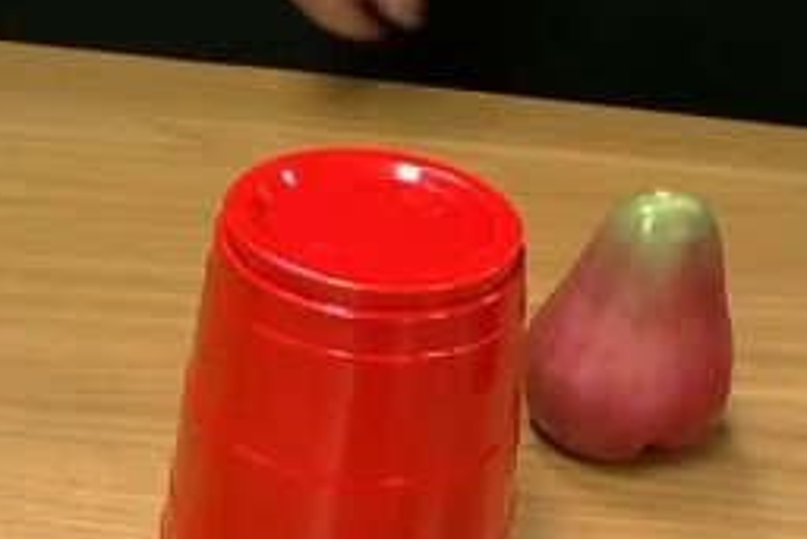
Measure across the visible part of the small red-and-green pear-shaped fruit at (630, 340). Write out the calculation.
Real span ≈ 7.6 cm
Opposite edges: (630, 197), (630, 458)
Apparent span = 458 - 197 = 261 px
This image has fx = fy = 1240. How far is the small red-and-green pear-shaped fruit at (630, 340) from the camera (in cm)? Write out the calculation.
Depth = focal length × real span / apparent span = 1240 × 7.6 / 261 = 36.1 cm
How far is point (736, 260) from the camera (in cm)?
48.9
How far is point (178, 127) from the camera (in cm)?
53.7
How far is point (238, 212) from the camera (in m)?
0.24
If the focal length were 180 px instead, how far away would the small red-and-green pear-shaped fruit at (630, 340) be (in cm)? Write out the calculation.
Depth = focal length × real span / apparent span = 180 × 7.6 / 261 = 5.2 cm
